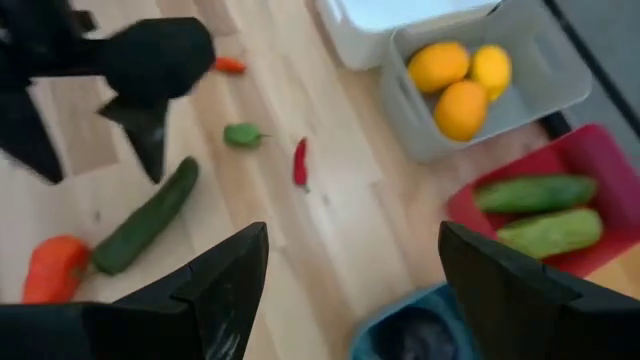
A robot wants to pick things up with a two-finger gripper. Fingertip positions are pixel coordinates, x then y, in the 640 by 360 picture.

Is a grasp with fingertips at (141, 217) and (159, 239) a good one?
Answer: No

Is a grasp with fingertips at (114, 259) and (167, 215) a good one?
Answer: No

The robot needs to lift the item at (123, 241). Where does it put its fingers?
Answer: [[132, 208], [168, 249]]

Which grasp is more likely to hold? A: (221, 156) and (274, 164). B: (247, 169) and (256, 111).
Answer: B

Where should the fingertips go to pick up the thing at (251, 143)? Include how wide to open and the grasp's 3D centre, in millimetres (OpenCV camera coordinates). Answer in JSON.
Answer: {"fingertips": [[240, 156], [246, 120]], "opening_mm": 43, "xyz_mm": [-88, -48, 359]}

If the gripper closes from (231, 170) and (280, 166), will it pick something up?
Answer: No

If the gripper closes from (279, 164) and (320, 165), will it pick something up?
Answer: Yes

